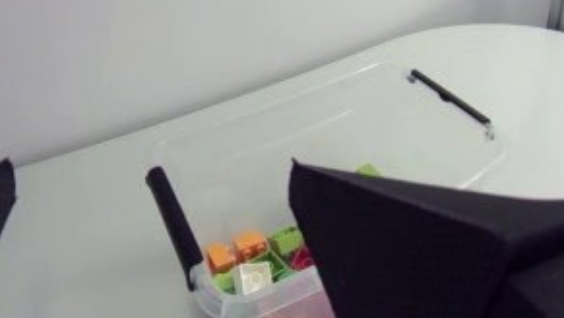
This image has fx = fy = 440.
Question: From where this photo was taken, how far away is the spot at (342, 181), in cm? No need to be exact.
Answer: approximately 9 centimeters

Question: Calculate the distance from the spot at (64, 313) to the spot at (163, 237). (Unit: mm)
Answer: approximately 150 millimeters

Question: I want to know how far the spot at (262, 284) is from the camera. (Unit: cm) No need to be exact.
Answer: approximately 43 centimeters

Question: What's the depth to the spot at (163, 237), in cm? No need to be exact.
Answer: approximately 52 centimeters

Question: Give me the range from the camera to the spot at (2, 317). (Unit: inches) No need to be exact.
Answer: approximately 16 inches

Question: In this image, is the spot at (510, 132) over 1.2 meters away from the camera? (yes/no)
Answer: no

